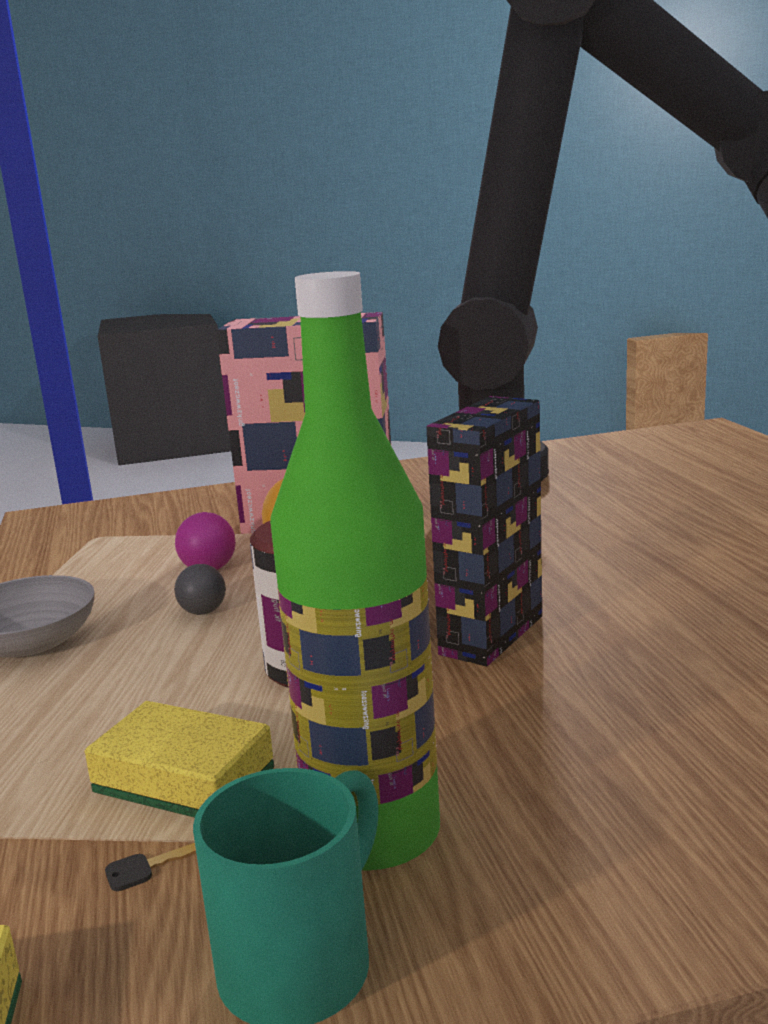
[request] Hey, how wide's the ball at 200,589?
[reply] around 4.2 cm
